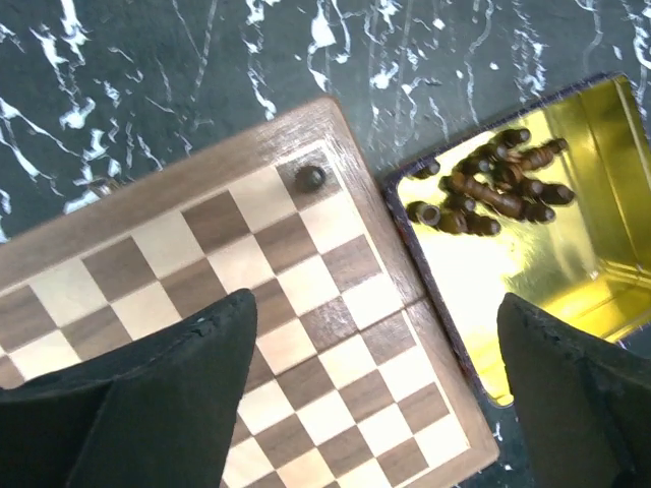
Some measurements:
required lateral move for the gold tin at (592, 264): right
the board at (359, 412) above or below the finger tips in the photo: below
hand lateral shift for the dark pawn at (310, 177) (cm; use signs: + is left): +4.2
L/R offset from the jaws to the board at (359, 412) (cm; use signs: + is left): +1.3
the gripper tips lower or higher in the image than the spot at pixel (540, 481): higher
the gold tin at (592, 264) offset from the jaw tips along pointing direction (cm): 12.9
